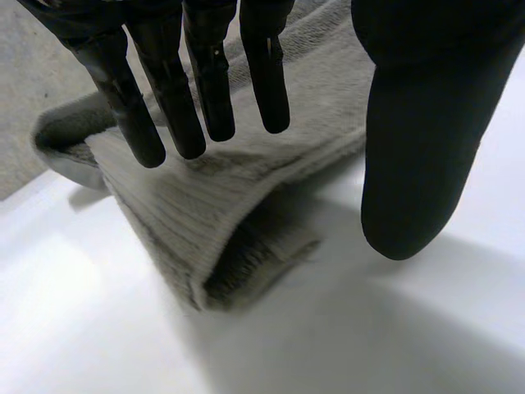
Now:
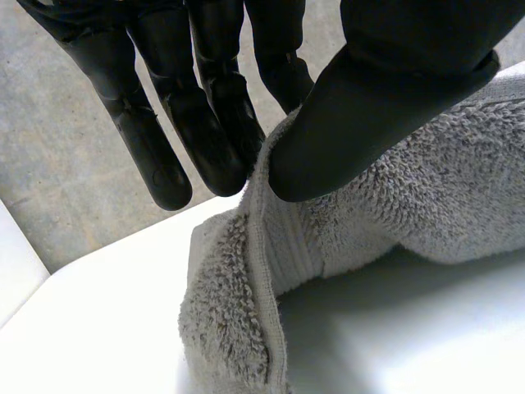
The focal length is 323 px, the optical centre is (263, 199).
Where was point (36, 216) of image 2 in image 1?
out of view
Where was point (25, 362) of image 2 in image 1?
out of view
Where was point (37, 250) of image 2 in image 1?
out of view
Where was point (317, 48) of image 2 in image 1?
out of view
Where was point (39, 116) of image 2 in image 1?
out of view
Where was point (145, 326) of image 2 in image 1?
[7, 276]
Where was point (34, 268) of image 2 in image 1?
out of view
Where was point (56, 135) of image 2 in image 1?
out of view
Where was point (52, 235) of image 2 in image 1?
out of view
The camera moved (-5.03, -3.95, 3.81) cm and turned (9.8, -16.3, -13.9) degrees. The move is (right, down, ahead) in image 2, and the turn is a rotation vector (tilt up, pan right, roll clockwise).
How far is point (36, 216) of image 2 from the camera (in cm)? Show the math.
Same point in image 1: out of view, so can't triangulate
Depth ~ 57.4 cm
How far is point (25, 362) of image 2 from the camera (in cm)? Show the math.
Same point in image 1: out of view, so can't triangulate
Depth ~ 30.6 cm
